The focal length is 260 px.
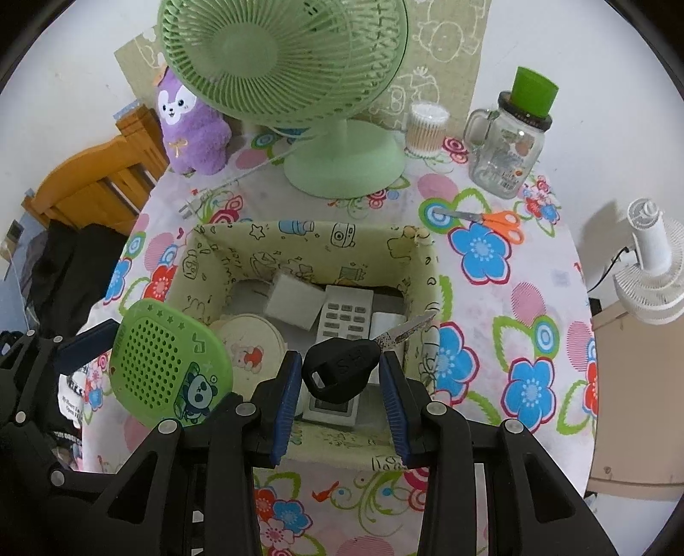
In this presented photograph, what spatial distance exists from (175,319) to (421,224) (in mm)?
271

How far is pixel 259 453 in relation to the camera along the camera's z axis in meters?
0.062

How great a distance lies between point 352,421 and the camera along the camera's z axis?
0.635ft

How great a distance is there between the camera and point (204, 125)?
298 mm

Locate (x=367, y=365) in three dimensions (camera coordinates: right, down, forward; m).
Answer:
(0.013, 0.034, 0.118)

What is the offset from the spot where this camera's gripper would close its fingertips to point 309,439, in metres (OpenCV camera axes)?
(-0.020, 0.056, 0.018)

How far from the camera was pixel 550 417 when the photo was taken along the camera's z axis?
193mm

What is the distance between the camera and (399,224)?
0.297m

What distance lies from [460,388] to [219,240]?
0.257 m

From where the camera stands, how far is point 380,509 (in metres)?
0.182

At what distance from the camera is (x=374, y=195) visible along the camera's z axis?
0.318 meters

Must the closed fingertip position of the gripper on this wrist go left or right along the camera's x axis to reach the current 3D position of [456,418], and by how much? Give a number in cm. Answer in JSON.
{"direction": "right", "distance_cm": 3.5}

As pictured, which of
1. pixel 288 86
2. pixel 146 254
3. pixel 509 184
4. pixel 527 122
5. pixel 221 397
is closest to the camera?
pixel 221 397

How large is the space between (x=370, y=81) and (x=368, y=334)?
208 millimetres

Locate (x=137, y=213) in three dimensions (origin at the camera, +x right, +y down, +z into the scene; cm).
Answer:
(-63.7, -25.0, 62.2)

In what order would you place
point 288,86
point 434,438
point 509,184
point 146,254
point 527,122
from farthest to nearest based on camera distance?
1. point 146,254
2. point 509,184
3. point 527,122
4. point 288,86
5. point 434,438

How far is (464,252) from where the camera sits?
0.907ft

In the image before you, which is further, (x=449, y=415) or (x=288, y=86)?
(x=288, y=86)

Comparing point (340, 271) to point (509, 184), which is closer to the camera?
point (340, 271)

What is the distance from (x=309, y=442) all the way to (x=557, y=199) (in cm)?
47.8

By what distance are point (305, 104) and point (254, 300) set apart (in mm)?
192

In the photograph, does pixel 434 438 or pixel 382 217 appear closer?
pixel 434 438

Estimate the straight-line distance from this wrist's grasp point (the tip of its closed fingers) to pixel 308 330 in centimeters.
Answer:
11.8

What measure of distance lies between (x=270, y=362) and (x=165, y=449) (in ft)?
0.471

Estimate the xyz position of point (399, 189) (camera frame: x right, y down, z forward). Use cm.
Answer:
(7.8, -13.5, 31.9)

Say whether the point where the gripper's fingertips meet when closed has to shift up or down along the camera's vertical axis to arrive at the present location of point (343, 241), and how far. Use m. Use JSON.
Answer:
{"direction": "up", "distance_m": 0.073}

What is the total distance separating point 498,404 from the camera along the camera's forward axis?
8.26 inches
